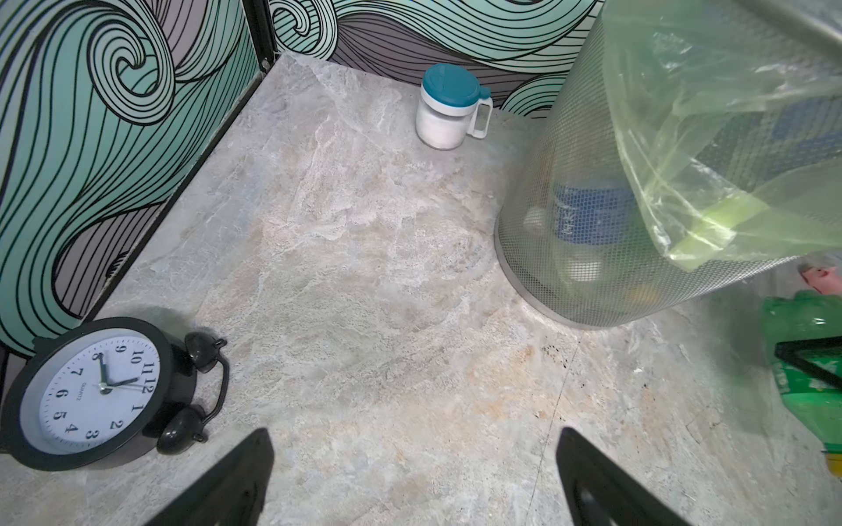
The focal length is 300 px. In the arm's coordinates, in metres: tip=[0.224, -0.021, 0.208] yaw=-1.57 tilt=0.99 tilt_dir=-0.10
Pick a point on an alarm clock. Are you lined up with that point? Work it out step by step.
Alarm clock: at (91, 396)
Going straight down, the gripper lands at: (377, 448)
Error right in the picture ≈ -0.227 m
Error up in the picture ≈ 0.036 m
Picture right, in the arm's axes = (cos(yaw), sin(yaw)) = (cos(-1.57), sin(-1.57)) = (0.001, -1.000)
Picture up, in the arm's axes = (-sin(yaw), cos(yaw)) = (1.000, 0.001)
Move = error right * picture right + error up * picture up = -0.227 * (0.001, -1.000) + 0.036 * (1.000, 0.001) = (0.036, 0.227) m
Goal = tip + move = (0.224, -0.021) + (0.036, 0.227) = (0.260, 0.206) m
Distance to move = sqrt(0.036^2 + 0.227^2) = 0.230 m
Lined up (within 0.02 m)? 0.230 >= 0.02, so no
